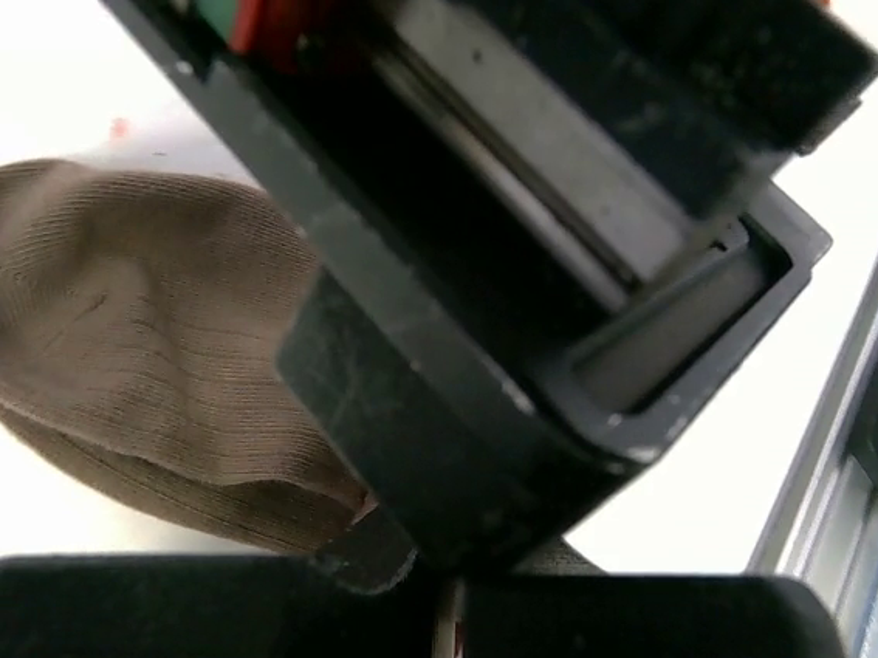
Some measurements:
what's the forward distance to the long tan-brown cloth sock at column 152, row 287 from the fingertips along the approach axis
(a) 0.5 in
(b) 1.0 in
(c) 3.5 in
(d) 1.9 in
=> (b)
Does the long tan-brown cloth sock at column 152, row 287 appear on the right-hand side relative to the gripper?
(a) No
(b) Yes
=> (a)
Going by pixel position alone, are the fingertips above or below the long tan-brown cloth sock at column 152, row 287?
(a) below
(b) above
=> (a)
